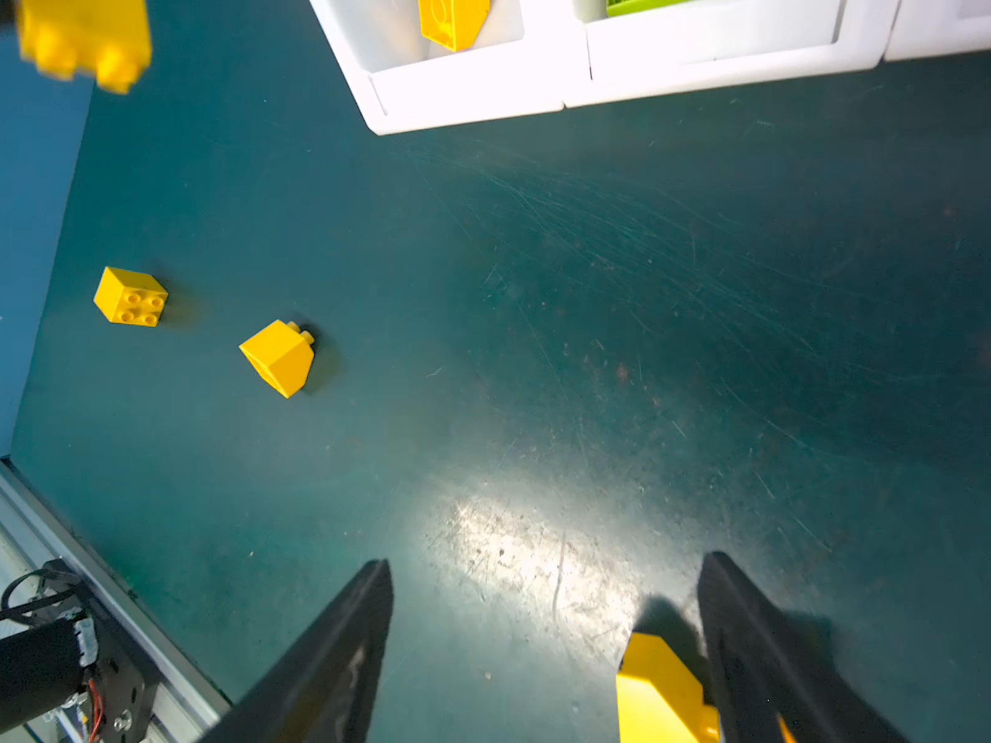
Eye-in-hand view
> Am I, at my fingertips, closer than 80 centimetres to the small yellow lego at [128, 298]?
yes
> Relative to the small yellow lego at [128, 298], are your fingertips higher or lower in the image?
lower
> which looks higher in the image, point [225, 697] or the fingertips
the fingertips
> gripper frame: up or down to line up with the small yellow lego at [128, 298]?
down
